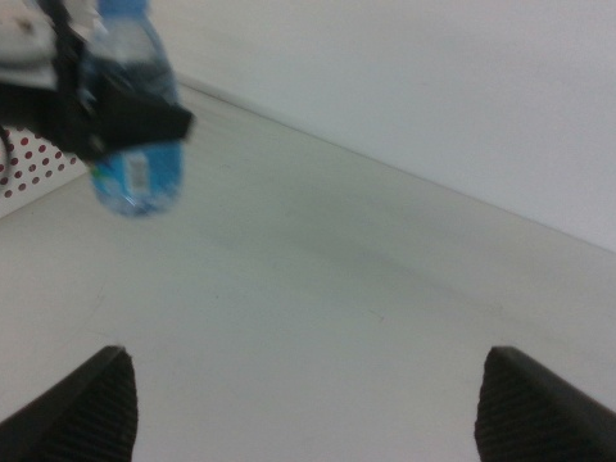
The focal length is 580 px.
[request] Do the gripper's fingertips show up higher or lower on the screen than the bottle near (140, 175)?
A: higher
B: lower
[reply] B
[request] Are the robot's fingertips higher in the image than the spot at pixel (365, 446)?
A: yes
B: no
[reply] A
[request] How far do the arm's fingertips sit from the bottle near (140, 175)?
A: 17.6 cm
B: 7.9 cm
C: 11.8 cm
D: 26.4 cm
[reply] D
